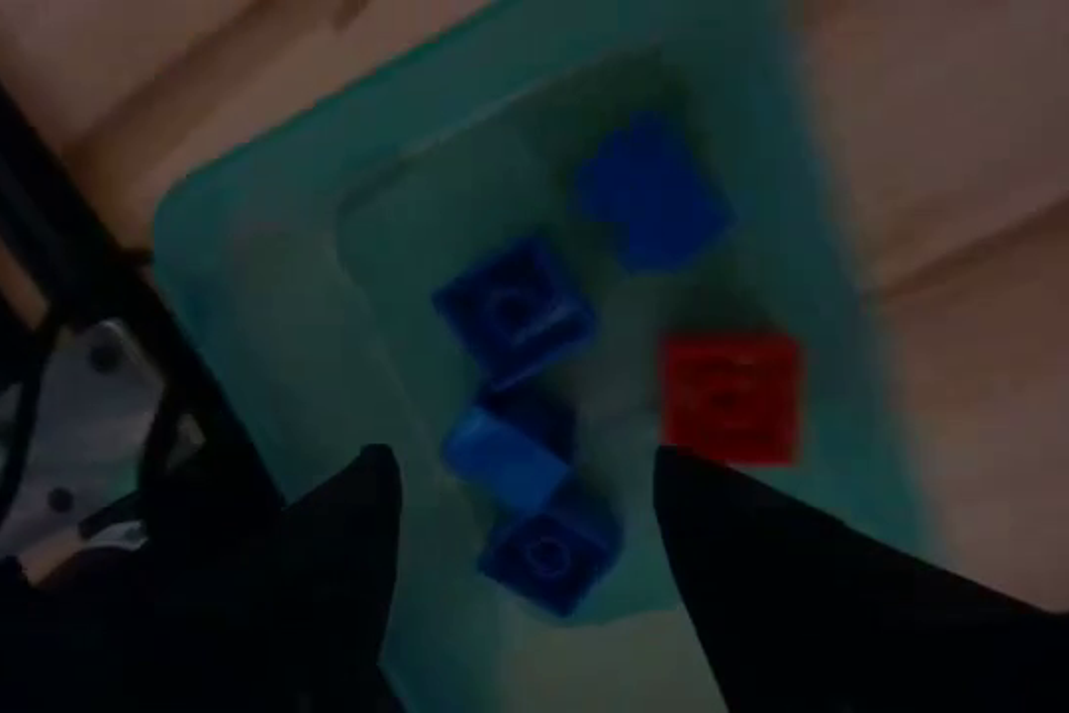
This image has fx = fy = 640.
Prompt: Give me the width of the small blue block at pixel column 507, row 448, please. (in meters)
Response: Best guess: 0.032 meters.

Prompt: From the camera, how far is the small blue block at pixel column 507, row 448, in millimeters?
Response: 176 millimeters or so.

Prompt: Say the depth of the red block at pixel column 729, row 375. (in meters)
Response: About 0.165 meters from the camera.

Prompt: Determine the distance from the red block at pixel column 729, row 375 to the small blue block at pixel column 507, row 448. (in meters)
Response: It comes to 0.061 meters.

